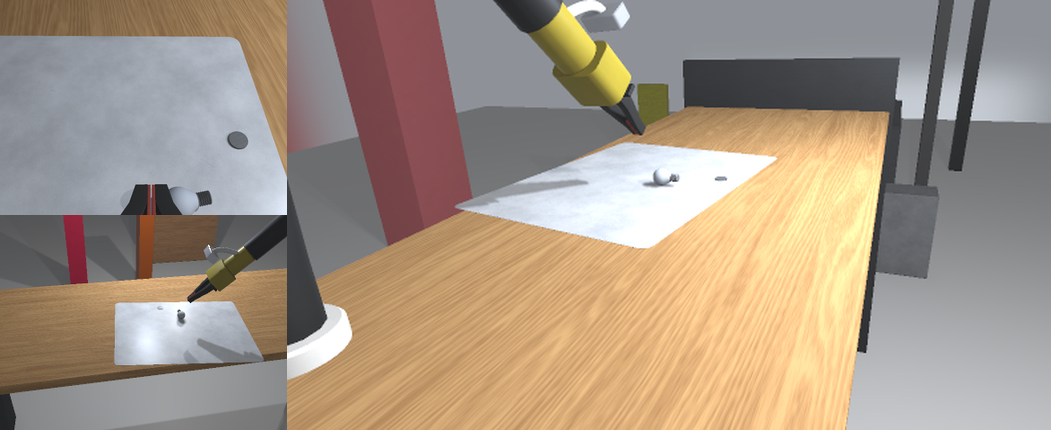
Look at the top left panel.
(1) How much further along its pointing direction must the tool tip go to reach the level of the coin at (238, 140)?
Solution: 12.0 cm
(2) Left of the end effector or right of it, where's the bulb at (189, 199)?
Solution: right
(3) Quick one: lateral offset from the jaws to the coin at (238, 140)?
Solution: right 9.0 cm
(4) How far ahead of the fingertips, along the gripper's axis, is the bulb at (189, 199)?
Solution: 5.6 cm
